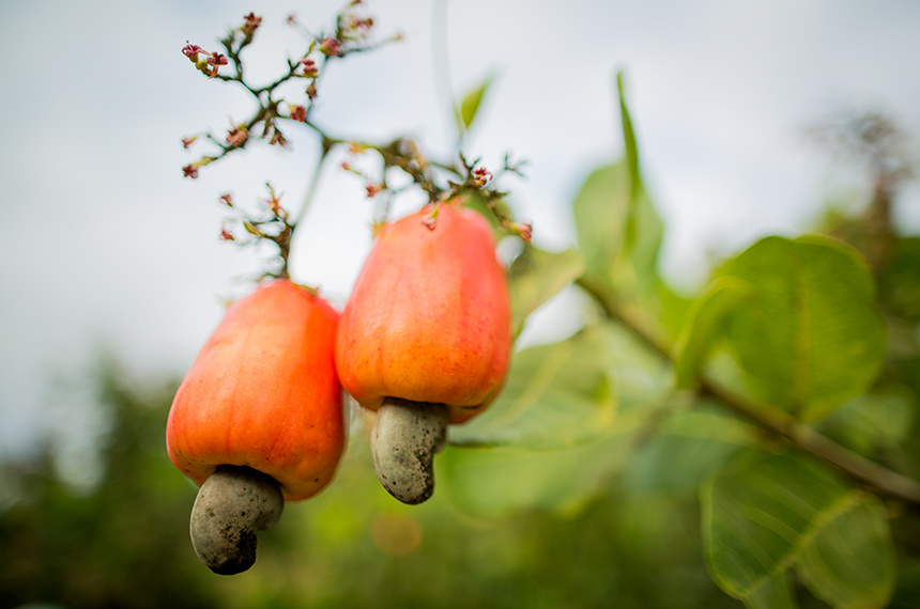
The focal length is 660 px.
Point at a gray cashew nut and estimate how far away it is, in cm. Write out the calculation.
Position in the image: (233, 517)
Endpoints: (210, 568), (254, 469)
Span in pixels = √((254 - 210)² + (568 - 469)²) = 108 px
Actual span ≈ 3.5 cm
Depth = focal length · actual span / span in pixels = 660 · 3.5 / 108 = 21.4 cm
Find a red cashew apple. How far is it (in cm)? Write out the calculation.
Position in the image: (425, 339)
Endpoints: (397, 497), (448, 204)
Span in pixels = √((448 - 397)² + (497 - 204)²) = 297 px
Actual span ≈ 9.9 cm
Depth = focal length · actual span / span in pixels = 660 · 9.9 / 297 = 22.0 cm
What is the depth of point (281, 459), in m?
0.212
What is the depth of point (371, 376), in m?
0.213
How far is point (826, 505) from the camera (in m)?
0.305
